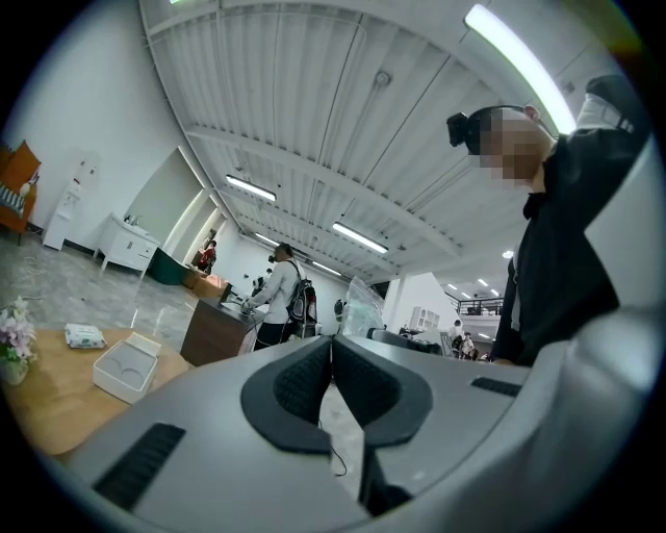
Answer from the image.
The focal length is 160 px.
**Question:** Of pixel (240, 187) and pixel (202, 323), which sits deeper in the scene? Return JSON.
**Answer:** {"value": "pixel (240, 187)"}

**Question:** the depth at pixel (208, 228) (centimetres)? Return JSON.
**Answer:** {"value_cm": 416}

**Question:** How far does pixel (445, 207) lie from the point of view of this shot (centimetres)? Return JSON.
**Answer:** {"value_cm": 195}

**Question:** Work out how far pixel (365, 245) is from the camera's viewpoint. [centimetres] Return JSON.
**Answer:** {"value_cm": 404}

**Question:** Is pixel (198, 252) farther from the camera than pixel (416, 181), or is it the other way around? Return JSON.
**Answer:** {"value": "pixel (198, 252)"}

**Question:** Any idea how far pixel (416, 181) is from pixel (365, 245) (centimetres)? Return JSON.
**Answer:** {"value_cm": 232}

